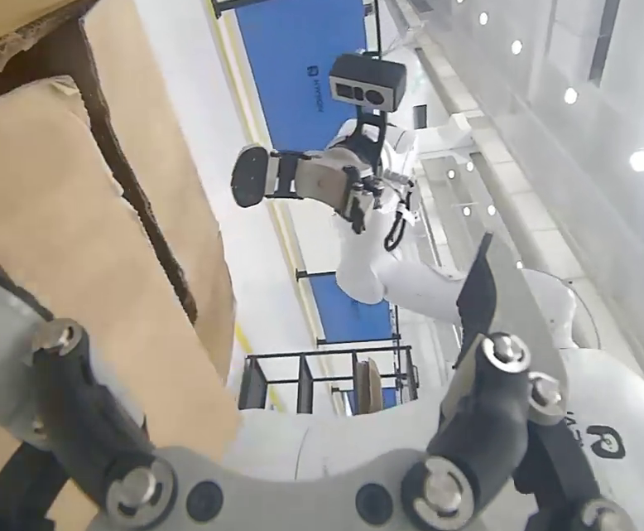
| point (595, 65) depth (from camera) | 470.2 centimeters |
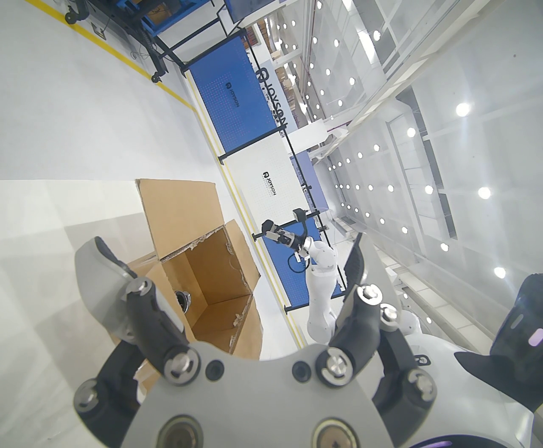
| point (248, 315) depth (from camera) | 52.2 centimeters |
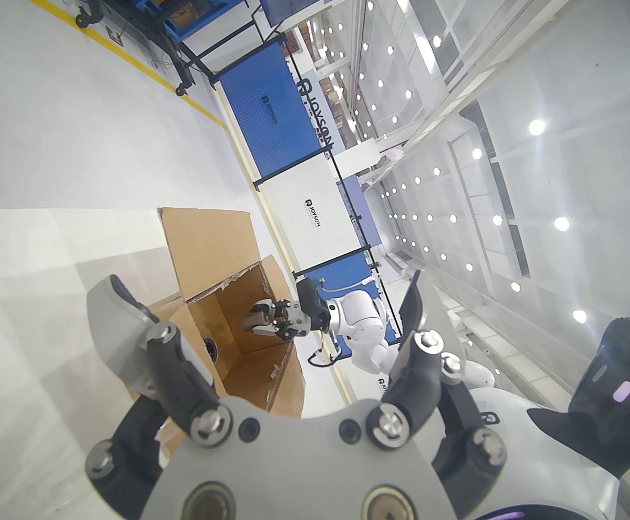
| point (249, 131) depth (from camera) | 311.2 centimeters |
